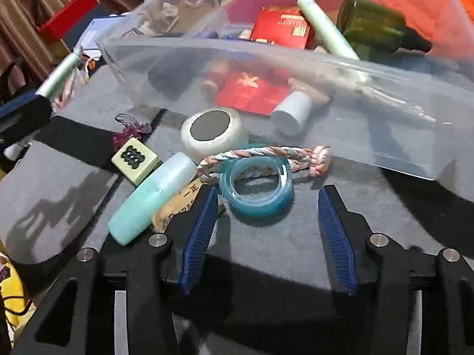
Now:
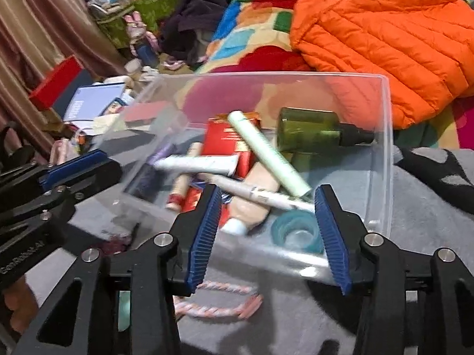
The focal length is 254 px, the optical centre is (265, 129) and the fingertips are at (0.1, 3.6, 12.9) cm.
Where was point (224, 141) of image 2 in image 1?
[279, 26]
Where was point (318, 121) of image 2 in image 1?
[383, 14]
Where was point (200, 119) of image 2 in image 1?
[241, 20]
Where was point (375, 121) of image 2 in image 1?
[433, 32]
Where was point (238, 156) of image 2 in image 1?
[294, 40]
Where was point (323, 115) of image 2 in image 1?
[389, 10]
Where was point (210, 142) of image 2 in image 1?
[261, 28]
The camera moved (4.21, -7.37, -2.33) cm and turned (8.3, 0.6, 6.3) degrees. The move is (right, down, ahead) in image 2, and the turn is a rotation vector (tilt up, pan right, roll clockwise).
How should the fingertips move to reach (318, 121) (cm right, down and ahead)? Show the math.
Same point in image 1: (383, 14)
Lens distortion: too large to triangulate
Estimated depth: about 21.4 cm
Right of the camera = (x - centre x) * depth / focal length = (318 - 265) * 21.4 / 254 = 4.5 cm
Down from the camera = (y - centre y) * depth / focal length = (121 - 129) * 21.4 / 254 = -0.7 cm
From the fingertips = (right, down, depth) - fingertips = (4.5, -0.7, 21.4) - (0.1, 3.6, 12.9) = (4.4, -4.3, 8.5) cm
Would the fingertips close on that exact spot? no
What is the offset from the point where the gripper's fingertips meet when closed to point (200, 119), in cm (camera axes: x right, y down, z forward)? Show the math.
Same point in image 1: (241, 20)
Lens distortion: too large to triangulate
Estimated depth: about 31.3 cm
Right of the camera: about -8.3 cm
Down from the camera: about -1.3 cm
From the fingertips = (right, down, depth) - fingertips = (-8.3, -1.3, 31.3) - (0.1, 3.6, 12.9) = (-8.4, -4.9, 18.4) cm
Would the fingertips close on that exact spot? no
